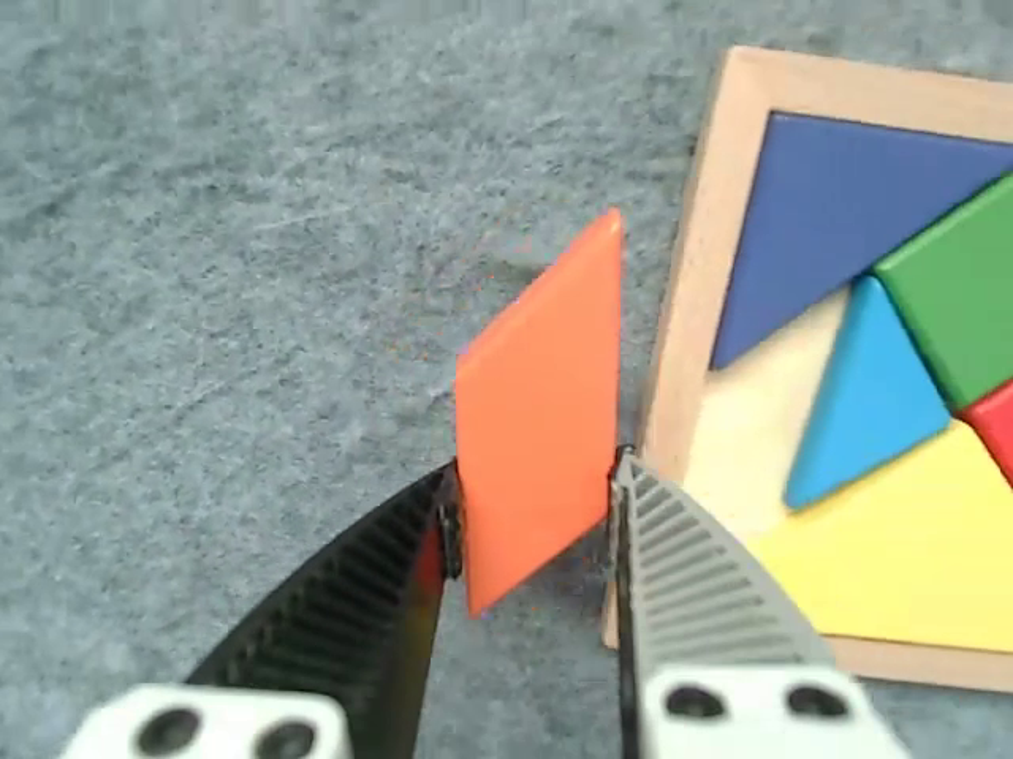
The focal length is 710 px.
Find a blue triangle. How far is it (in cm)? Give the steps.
Position in the image: (869, 397)
Edge pixels: (818, 388), (941, 430)
Apparent size = √((941 − 818)² + (430 − 388)²) = 130 px
Physical size ≈ 2.4 cm
Distance = focal length × physical size / apparent size = 710 × 2.4 / 130 = 13.1 cm
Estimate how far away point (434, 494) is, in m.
0.121
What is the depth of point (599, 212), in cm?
13.7
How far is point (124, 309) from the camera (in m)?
0.143
